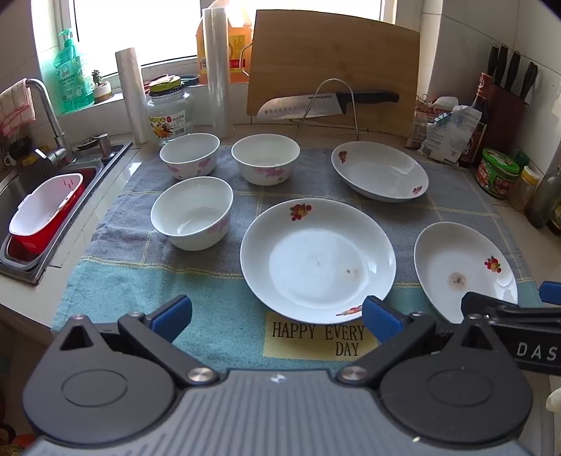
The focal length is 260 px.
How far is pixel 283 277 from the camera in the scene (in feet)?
0.966

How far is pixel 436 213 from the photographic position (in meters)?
0.382

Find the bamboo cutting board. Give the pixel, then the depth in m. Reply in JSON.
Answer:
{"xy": [333, 67], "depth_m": 0.433}

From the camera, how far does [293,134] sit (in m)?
0.550

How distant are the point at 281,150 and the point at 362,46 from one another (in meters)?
0.287

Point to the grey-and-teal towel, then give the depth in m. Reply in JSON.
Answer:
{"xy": [116, 281], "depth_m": 0.289}

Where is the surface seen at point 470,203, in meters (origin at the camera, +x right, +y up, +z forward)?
(0.374, 0.063, 0.407)

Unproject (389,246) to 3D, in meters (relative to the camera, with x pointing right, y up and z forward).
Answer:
(0.134, -0.013, 0.293)

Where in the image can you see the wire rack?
(355,111)

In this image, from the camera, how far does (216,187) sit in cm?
33.7

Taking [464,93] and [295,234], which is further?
[464,93]

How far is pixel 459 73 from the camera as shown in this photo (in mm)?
431

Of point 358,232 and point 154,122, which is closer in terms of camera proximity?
point 358,232

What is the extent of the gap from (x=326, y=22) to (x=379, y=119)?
9.24 inches

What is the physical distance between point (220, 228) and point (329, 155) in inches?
11.46

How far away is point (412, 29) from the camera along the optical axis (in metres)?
0.363

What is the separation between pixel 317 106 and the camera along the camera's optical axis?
46.7 centimetres

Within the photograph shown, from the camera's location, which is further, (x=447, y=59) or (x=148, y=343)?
(x=447, y=59)

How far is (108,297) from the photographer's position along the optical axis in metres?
0.272

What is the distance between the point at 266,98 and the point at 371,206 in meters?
0.302
